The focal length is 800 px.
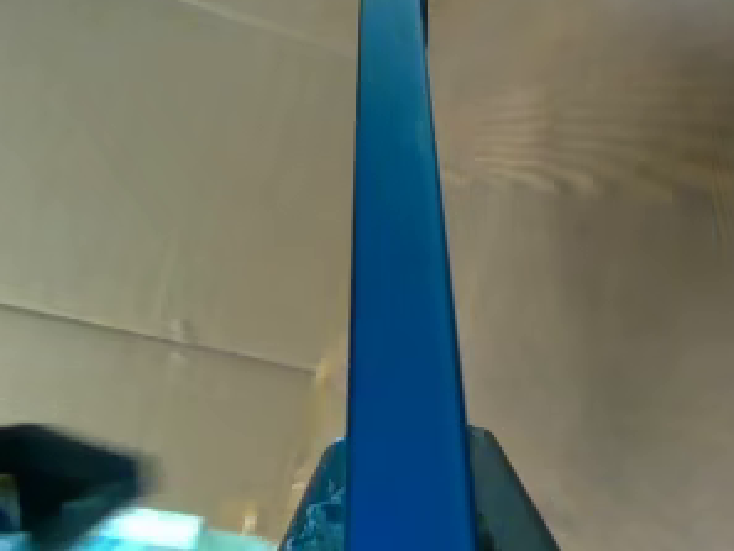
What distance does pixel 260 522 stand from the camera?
3.319ft

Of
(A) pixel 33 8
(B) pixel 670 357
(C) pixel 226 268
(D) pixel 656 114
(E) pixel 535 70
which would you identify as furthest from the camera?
(C) pixel 226 268

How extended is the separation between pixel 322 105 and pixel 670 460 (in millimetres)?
664

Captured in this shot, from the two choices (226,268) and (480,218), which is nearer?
(480,218)

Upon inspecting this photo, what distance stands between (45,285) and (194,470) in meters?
0.278

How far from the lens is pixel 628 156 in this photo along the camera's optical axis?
1.518 ft

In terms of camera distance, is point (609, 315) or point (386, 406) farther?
point (609, 315)

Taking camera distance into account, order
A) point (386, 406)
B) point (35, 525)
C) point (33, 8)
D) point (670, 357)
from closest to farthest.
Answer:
point (386, 406), point (35, 525), point (670, 357), point (33, 8)

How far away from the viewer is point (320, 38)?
923mm

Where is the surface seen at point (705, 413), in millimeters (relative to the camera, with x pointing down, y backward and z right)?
(61, -360, 152)

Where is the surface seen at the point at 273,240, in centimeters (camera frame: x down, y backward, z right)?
(-4.3, -95.9, -11.0)

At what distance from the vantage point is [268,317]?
0.974 meters

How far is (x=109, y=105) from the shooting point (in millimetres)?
880

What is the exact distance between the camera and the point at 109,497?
0.346 metres

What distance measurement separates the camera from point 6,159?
0.865 metres

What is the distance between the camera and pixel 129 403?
0.946 metres

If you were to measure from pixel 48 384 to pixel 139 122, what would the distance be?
0.311m

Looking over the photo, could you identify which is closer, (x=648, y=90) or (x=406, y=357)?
(x=406, y=357)

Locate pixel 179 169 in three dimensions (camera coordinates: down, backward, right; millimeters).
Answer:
(-123, -913, -213)

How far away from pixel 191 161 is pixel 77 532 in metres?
0.618

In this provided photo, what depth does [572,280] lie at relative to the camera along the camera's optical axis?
0.494 m

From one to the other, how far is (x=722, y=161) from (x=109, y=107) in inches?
27.13

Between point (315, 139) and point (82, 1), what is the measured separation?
0.297m
